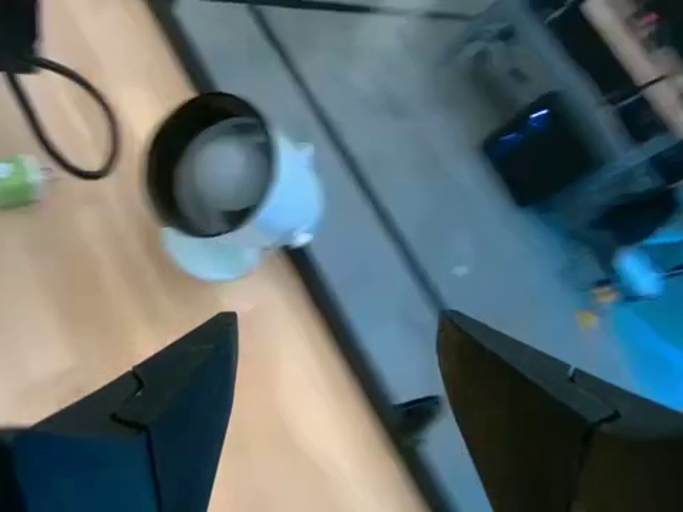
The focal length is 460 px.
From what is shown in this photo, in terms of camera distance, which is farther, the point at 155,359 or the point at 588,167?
the point at 588,167

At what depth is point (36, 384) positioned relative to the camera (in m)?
0.33

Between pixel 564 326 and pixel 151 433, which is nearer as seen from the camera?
pixel 151 433

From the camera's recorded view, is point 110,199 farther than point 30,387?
Yes

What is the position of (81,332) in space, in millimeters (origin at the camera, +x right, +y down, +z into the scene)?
(-212, 62, 359)

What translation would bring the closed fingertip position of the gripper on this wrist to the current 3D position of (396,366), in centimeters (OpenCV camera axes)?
(19.7, 38.8, 162.1)

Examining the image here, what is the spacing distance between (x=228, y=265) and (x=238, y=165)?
0.481ft

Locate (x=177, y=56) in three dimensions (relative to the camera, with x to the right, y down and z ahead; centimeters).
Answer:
(-20.3, -24.7, 55.1)

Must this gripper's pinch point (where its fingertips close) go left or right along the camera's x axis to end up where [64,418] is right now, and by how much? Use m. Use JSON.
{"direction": "left", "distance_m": 0.036}

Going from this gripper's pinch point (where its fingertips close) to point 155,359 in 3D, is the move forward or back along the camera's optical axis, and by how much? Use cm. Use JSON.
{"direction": "back", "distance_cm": 3.3}

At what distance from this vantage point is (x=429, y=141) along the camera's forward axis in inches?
100.82

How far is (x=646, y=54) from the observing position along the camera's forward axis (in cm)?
246.6

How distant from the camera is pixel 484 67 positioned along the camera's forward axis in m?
3.30

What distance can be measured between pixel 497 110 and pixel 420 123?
3.097 ft

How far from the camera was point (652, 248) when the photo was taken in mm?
3325

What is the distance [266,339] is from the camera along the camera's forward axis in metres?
0.46

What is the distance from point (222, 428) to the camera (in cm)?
9.1

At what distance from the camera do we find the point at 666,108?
2420mm

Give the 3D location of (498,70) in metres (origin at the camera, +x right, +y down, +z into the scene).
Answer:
(1.024, -1.219, 3.117)

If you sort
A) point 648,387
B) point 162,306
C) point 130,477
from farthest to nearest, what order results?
point 648,387 → point 162,306 → point 130,477

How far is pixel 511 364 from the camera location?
0.08m

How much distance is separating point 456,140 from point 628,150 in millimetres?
911

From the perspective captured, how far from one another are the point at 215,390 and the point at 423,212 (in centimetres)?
221.7

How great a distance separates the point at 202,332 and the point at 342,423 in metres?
0.41

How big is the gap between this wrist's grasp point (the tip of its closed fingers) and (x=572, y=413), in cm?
5.4

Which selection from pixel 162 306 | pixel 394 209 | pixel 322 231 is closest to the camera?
pixel 162 306

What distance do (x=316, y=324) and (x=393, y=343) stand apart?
4.310 feet
